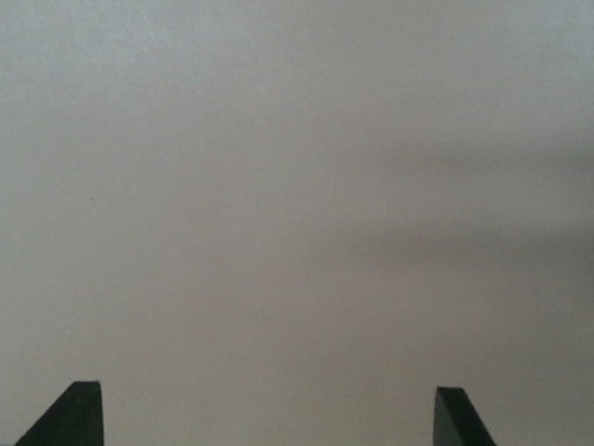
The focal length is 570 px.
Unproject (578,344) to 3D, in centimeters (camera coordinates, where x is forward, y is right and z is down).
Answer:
(66.7, 33.5, 14.4)

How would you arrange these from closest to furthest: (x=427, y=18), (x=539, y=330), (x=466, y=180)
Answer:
(x=427, y=18)
(x=466, y=180)
(x=539, y=330)

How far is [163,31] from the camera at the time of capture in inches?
23.02

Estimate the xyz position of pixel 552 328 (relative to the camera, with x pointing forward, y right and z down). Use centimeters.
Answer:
(66.2, 30.1, 12.4)

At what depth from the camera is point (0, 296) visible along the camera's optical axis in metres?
0.658

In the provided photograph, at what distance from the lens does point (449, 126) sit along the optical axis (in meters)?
0.606

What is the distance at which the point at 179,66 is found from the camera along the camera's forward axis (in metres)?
0.593

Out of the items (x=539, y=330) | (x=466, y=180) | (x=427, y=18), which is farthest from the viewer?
(x=539, y=330)

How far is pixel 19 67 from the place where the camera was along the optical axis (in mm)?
595

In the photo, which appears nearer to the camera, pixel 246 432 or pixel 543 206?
pixel 543 206

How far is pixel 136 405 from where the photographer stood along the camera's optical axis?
0.691m

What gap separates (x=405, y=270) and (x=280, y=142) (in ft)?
0.668

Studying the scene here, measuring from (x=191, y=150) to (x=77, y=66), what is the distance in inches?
5.82

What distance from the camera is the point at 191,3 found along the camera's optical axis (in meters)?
0.578

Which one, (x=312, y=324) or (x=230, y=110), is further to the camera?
(x=312, y=324)

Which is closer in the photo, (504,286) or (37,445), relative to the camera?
(37,445)

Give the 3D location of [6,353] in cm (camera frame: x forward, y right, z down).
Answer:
(67.5, -34.4, 15.4)

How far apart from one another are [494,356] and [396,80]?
34.4 cm

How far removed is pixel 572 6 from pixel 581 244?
0.853 feet

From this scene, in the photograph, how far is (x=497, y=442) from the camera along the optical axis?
2.295ft

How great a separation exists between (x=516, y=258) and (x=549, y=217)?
59mm

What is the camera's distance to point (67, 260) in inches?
25.46

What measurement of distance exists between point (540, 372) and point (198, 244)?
434 mm
